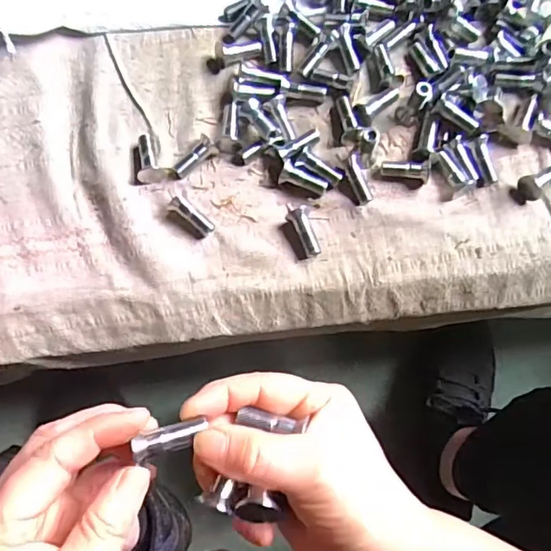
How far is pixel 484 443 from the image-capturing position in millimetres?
494

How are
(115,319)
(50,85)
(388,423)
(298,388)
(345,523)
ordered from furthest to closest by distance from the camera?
1. (388,423)
2. (50,85)
3. (115,319)
4. (298,388)
5. (345,523)

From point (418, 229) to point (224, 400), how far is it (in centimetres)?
20.9

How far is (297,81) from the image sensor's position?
0.417m

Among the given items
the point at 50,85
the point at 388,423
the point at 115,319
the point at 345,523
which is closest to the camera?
the point at 345,523

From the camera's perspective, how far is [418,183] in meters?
0.397

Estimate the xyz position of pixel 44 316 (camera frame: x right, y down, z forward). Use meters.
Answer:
(-0.164, 0.029, 0.378)

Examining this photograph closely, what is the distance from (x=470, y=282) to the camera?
39.6cm

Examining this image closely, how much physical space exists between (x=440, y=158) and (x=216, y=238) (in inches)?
6.93

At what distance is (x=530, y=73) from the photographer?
0.405 meters

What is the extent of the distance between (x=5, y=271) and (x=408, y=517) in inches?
12.35

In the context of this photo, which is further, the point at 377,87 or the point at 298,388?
the point at 377,87

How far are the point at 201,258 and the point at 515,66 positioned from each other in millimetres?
281

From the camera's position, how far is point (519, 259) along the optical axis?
0.391 m

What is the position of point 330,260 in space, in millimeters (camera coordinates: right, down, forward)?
(40, -11, 386)

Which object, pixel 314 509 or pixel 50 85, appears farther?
pixel 50 85

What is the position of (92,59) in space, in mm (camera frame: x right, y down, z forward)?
(-147, -174, 429)

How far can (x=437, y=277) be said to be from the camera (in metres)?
0.389

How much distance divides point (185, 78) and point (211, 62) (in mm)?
24

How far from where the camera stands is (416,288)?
1.286 feet

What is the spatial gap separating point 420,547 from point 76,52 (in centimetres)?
42.4

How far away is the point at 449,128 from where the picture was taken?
408 millimetres

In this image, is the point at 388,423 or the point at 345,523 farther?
the point at 388,423
